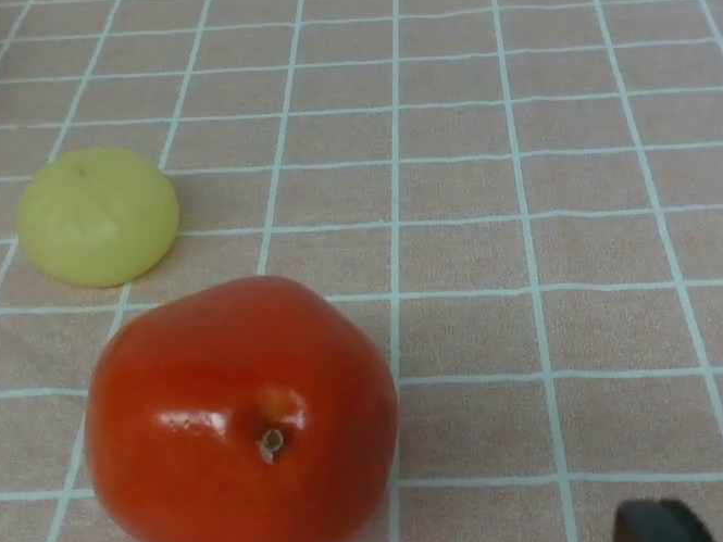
A gripper closing on the yellow bun needs an opening of about 6 cm.
Depth-wise, of the red fruit and the yellow bun, the nearer is the red fruit.
